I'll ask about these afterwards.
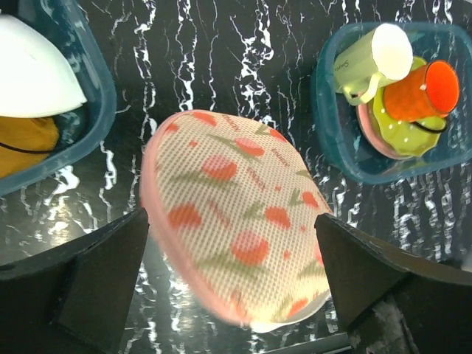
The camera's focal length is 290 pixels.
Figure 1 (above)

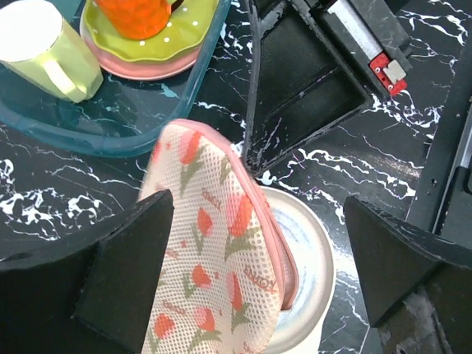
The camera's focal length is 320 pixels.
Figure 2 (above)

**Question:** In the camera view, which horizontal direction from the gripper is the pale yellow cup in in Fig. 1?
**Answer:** right

